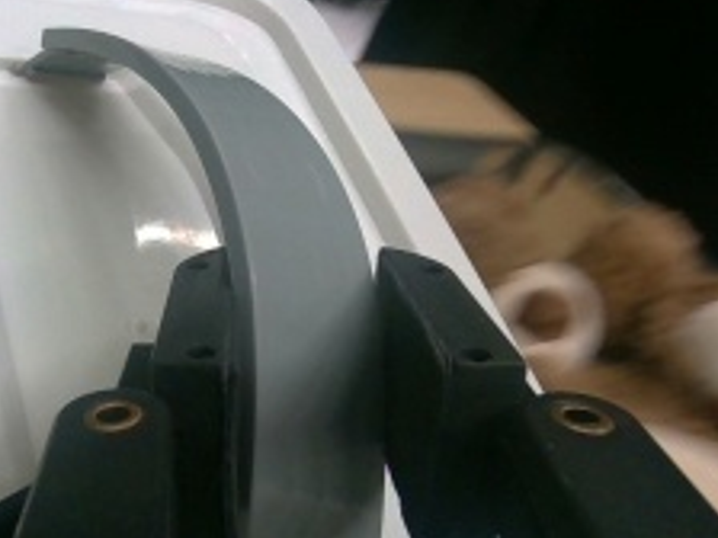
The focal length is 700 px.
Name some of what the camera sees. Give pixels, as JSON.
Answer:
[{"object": "teddy bear", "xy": [652, 347]}]

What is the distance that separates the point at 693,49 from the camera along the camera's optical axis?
1313 mm

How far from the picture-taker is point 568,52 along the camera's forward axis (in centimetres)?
149.5

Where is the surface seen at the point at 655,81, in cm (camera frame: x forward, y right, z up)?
(136.4, 52.5, 33.7)

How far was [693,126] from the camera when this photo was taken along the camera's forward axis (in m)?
1.314

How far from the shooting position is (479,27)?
4.873ft

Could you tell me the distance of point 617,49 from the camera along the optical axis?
4.652ft

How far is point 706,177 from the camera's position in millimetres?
1298

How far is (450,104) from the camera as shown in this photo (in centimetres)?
72.0

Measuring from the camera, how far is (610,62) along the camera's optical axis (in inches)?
56.09
